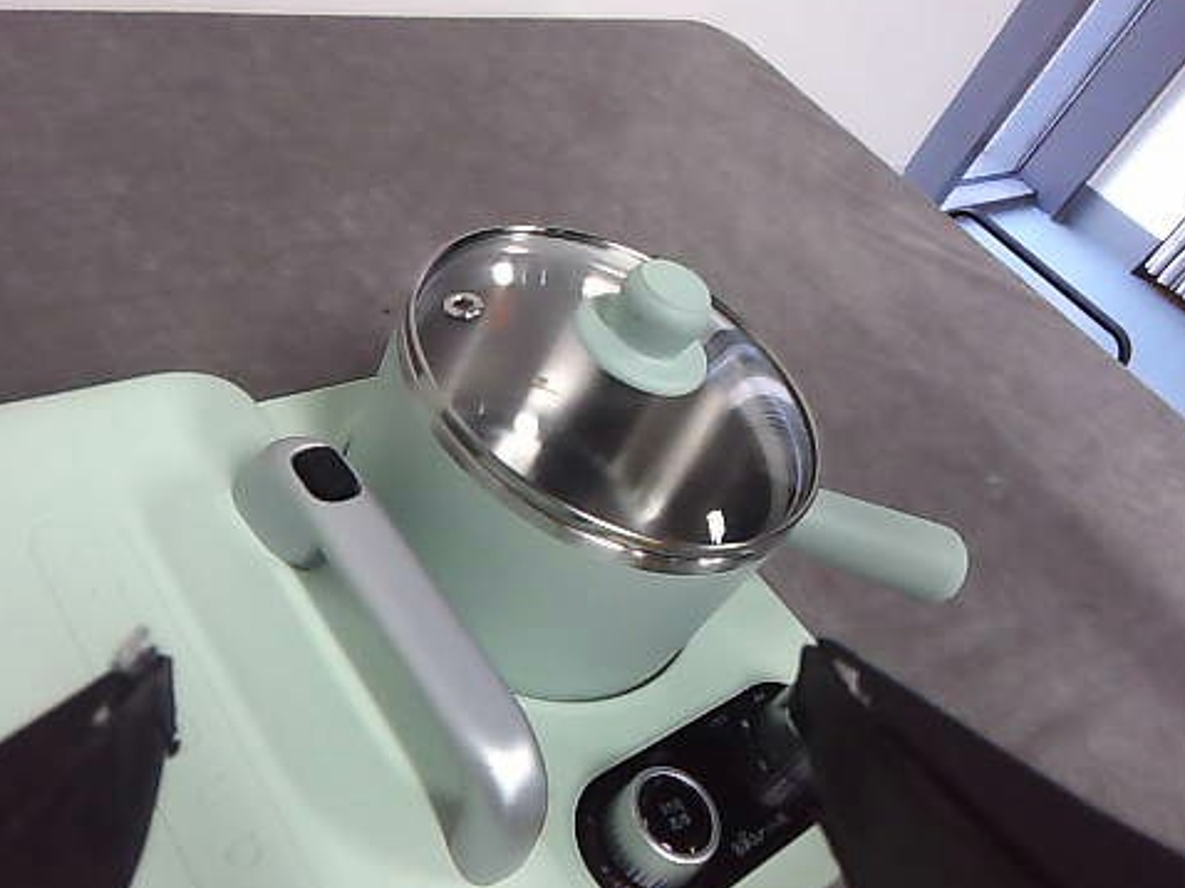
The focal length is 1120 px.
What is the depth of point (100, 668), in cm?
30.9
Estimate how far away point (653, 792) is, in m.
0.363
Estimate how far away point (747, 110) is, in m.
0.989
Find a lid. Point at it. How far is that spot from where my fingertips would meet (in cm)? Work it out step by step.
Where the fingertips would meet: at (496, 681), depth ≈ 12.3 cm
Lid: at (603, 395), depth ≈ 37.4 cm
Ahead = object depth - fingertip depth = 37.4 - 12.3 = 25.1 cm
Right of the fingertips ≈ 3.8 cm
Down from the fingertips ≈ -3.5 cm
Distance = sqrt(ahead^2 + right^2 + down^2) = sqrt(25.1^2 + 3.8^2 + (-3.5)^2) = 25.6 cm
